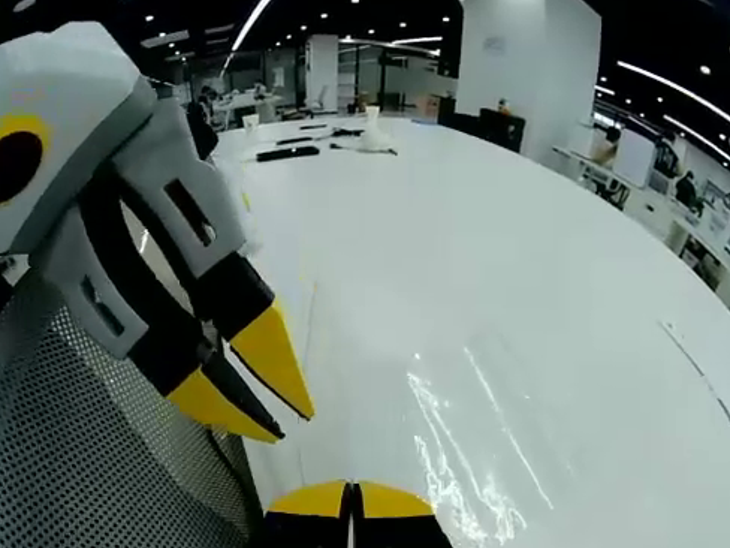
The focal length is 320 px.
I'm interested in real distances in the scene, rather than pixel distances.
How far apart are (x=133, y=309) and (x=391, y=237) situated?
36.7cm

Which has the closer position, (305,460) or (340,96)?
(305,460)

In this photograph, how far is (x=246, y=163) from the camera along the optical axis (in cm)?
74.1

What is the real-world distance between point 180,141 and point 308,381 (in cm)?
19.7

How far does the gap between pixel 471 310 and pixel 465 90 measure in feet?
9.88

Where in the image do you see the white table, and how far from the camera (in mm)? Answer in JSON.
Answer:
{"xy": [542, 244], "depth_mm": 473}

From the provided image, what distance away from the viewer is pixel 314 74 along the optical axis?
5.43 meters

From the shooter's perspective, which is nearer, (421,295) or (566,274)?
(421,295)

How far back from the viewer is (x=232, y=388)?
108 millimetres

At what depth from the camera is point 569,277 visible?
0.40m

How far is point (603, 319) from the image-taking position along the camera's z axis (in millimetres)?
328

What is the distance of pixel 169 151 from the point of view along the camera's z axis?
0.279 ft

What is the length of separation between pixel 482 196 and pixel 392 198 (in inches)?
8.31

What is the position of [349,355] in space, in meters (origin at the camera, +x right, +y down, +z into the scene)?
(-0.013, 0.068, 0.258)

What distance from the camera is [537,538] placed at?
0.13 metres

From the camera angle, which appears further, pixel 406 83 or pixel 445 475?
pixel 406 83

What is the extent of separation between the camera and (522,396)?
0.759 ft

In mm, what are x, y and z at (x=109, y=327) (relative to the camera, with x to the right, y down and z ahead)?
(-91, 15, 85)
